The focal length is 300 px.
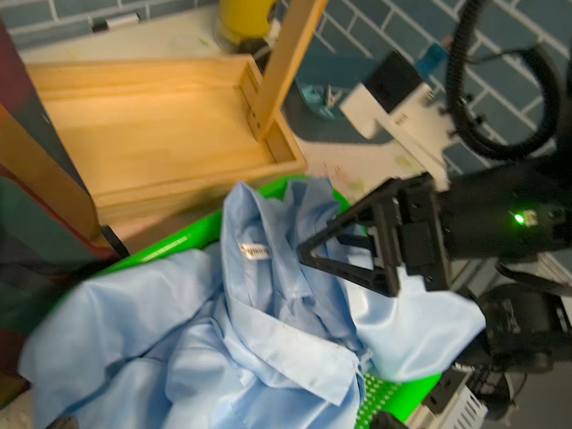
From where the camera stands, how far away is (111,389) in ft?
0.652

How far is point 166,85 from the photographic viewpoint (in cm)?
50.0

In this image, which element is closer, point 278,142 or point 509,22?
point 278,142

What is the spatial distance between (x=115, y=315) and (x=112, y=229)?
168mm

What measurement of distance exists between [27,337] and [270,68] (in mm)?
424

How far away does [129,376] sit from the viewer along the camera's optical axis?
8.27 inches

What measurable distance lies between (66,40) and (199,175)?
13.71 inches

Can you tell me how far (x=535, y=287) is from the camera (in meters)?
0.398

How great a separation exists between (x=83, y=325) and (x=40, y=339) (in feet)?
0.098

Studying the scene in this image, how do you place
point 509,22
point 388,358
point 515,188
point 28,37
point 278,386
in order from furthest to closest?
1. point 509,22
2. point 28,37
3. point 388,358
4. point 278,386
5. point 515,188

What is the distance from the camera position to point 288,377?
0.256 meters

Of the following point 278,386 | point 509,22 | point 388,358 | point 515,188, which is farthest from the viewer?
point 509,22

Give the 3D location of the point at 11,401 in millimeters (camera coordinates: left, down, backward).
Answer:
(271, 173, -234)

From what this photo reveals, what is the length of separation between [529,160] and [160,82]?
0.481m

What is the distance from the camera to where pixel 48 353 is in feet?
0.600

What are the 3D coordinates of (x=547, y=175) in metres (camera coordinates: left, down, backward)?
(-0.143, -0.019, -0.208)

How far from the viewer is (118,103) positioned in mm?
448

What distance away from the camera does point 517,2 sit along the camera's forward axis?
56.2cm

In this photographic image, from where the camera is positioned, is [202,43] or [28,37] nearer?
[28,37]

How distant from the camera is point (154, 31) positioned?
22.59 inches

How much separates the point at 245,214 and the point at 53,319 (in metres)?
0.191

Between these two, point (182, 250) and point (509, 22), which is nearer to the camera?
point (182, 250)

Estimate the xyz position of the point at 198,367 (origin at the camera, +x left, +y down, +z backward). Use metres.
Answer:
(0.071, 0.116, -0.225)
